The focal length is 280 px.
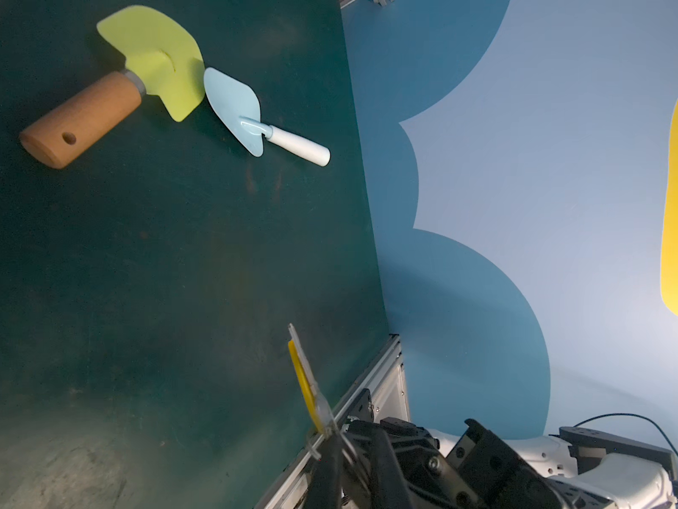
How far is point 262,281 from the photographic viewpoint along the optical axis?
0.34 meters

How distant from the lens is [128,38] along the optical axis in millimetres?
243

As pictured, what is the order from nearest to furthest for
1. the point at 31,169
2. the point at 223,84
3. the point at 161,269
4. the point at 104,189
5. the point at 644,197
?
the point at 31,169 → the point at 104,189 → the point at 161,269 → the point at 223,84 → the point at 644,197

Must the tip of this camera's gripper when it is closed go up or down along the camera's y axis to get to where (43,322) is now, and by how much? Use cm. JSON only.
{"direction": "up", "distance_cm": 2.0}

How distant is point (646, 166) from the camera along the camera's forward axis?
1.464 ft

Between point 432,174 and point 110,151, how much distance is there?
1.751 ft

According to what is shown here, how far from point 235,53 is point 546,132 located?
1.671 ft

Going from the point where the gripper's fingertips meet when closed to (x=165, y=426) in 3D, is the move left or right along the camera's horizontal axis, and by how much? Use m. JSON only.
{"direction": "left", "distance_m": 0.148}

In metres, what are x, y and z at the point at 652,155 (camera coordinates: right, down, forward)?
(0.504, -0.147, 0.442)

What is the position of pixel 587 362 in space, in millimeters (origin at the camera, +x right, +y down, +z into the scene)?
(491, 197, 513)

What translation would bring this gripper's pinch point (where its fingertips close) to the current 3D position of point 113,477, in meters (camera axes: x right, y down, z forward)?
(-0.166, 0.090, 0.112)

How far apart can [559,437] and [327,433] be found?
43.0cm

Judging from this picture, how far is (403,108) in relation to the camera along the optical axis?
0.62 metres

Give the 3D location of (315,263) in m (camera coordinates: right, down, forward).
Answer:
(-0.033, 0.016, 0.436)

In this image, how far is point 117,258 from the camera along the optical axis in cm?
22.3

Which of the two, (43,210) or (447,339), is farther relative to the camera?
(447,339)

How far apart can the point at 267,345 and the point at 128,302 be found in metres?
0.15

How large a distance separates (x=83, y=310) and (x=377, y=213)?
21.76 inches

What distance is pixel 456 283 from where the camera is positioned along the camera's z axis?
2.011 feet

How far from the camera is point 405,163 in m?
0.63

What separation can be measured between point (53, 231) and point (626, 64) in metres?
0.73

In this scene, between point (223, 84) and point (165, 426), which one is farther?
point (223, 84)

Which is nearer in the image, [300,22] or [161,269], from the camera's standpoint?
[161,269]

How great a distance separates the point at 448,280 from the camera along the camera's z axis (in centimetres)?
62.0

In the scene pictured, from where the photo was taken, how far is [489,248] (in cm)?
57.2

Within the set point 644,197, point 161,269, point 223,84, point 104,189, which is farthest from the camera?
point 644,197

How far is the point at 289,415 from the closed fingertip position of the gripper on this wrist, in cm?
30.4
